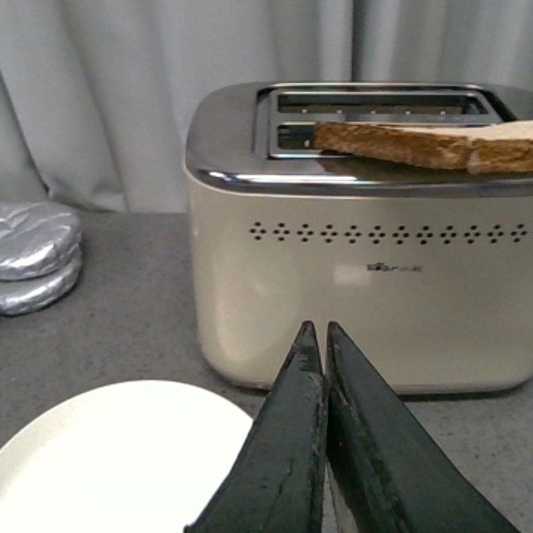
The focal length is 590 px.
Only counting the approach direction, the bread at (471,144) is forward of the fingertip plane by 0.152 meters.
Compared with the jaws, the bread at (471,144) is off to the right.
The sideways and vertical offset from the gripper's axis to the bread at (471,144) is 0.082 meters to the right and 0.033 meters down.
